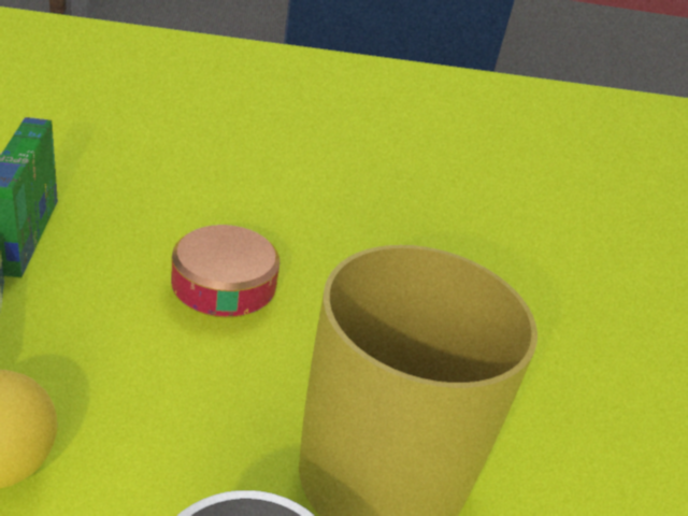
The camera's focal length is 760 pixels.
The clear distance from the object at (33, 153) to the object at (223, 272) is 11.2 cm.
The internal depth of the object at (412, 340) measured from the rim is 13.8 cm.
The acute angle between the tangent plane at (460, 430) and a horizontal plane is 89°.
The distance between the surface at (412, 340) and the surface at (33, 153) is 32.8 cm.
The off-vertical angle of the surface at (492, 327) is 1°.
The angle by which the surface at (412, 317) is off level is 89°.
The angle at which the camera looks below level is 35°.
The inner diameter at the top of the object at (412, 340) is 11.1 cm.
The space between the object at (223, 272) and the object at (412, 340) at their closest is 11.2 cm.
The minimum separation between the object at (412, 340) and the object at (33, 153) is 25.8 cm.
